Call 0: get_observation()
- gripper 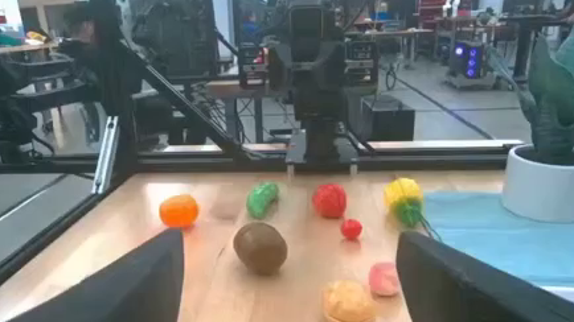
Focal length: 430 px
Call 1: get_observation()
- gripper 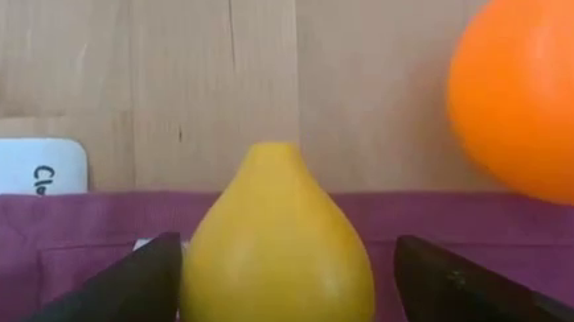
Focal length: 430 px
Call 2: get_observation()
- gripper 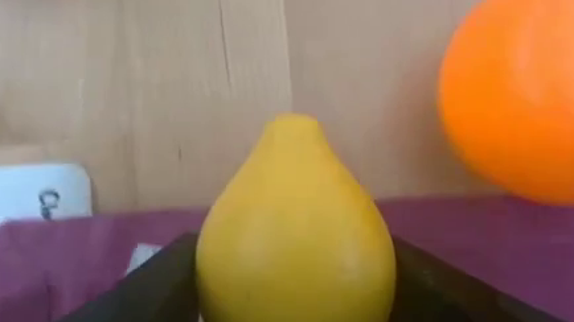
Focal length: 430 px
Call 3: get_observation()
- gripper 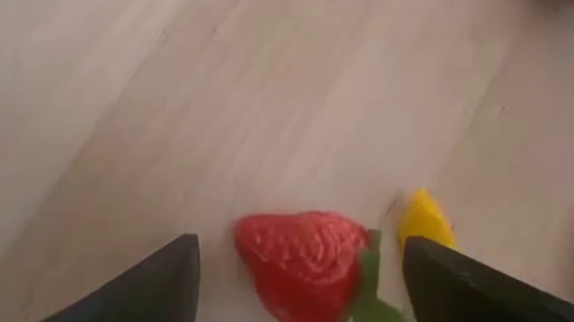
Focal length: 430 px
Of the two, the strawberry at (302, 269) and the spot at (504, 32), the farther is the spot at (504, 32).
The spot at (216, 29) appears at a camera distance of 116 millimeters.
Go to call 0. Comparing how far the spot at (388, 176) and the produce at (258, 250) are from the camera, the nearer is the produce at (258, 250).
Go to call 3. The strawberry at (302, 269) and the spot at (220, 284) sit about 25 millimeters from each other.
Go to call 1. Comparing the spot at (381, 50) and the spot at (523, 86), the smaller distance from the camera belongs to the spot at (523, 86).
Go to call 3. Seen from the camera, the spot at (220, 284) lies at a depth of 112 millimeters.
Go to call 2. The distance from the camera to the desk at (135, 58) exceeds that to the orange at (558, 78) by 40 millimeters.
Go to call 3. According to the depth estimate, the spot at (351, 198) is 129 millimeters from the camera.
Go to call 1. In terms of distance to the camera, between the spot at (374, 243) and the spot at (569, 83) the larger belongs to the spot at (374, 243).
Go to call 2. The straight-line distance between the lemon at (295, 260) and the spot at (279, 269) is 4 millimeters.
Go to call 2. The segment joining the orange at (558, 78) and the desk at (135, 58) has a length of 104 millimeters.
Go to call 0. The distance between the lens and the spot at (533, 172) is 546 millimeters.
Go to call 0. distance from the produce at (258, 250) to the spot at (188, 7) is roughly 2084 millimeters
